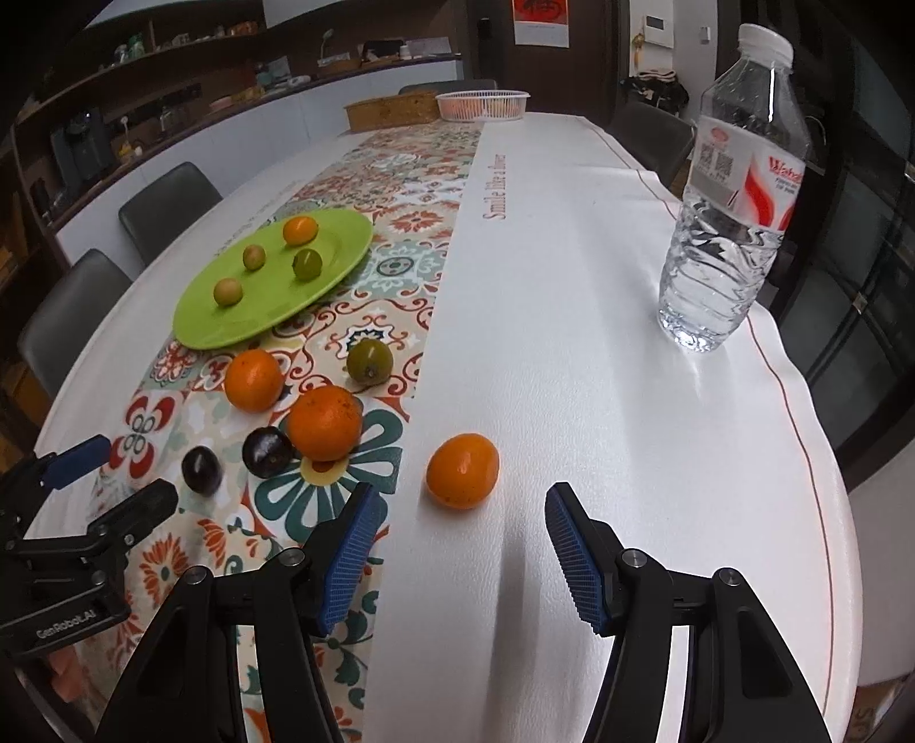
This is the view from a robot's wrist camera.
the small orange at <462, 470> aperture needed ... 0.029 m
the long white table at <572, 257> vs the small orange at <462, 470> farther ... the long white table
